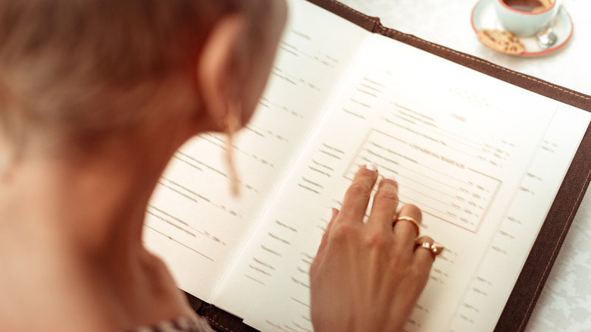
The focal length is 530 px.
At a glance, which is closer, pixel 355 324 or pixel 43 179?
pixel 43 179

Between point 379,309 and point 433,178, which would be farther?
point 433,178

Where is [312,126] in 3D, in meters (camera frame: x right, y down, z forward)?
(0.02, -0.05, 0.63)

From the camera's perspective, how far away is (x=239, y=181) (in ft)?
1.98

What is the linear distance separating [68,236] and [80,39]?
0.13 meters

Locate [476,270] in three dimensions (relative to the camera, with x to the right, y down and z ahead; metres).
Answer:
(0.18, 0.11, 0.53)

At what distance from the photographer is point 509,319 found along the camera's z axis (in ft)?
1.68

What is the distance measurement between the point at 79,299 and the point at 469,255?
383 mm

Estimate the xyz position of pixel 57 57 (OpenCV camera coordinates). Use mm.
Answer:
(-111, -51, 246)

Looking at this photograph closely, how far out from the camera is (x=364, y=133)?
24.5 inches

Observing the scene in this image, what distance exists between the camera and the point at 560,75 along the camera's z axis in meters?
0.67

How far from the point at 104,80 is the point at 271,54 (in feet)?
0.40

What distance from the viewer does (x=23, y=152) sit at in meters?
0.29

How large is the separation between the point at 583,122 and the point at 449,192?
179 millimetres

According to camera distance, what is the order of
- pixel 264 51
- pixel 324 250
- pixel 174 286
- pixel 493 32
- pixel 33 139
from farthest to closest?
pixel 493 32
pixel 324 250
pixel 174 286
pixel 264 51
pixel 33 139

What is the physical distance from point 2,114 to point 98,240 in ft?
0.31

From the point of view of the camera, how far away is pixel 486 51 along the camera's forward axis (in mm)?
701

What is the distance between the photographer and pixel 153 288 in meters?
0.39

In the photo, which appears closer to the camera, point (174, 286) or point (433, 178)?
point (174, 286)

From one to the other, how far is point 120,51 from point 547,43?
0.60m

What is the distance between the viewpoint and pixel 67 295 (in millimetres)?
305

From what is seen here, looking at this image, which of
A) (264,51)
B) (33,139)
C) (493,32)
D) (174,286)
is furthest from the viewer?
(493,32)

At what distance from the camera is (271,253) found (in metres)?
0.56
